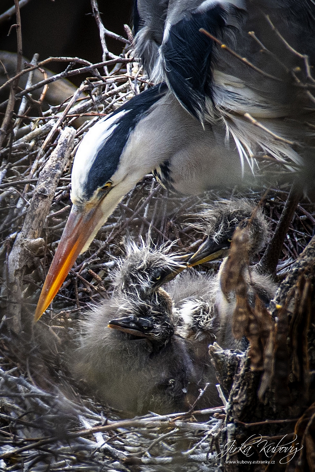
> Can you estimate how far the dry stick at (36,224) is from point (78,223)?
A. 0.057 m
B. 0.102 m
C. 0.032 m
A
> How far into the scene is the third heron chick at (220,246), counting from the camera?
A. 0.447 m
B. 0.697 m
B
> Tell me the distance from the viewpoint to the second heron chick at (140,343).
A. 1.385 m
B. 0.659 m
B
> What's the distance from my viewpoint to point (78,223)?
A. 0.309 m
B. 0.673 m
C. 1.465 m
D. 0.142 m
B
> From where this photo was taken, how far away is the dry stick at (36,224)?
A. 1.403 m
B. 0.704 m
B
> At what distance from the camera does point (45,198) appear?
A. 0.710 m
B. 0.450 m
A
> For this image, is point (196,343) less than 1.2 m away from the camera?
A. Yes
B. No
A
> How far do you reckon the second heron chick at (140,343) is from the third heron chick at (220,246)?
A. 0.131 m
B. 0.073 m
A
